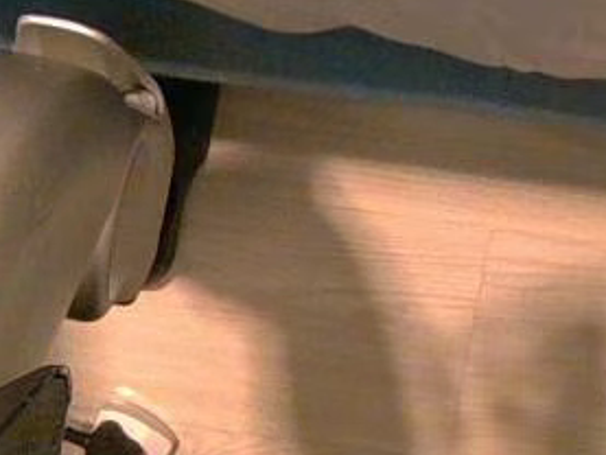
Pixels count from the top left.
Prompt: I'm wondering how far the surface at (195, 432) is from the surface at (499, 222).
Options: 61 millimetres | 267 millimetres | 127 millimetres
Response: 267 millimetres

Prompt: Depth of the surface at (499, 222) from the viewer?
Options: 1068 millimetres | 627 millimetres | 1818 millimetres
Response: 627 millimetres

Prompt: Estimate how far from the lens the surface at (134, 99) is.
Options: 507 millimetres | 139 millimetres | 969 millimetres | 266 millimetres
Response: 266 millimetres

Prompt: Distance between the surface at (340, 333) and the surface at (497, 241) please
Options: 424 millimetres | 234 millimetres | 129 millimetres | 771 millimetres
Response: 129 millimetres

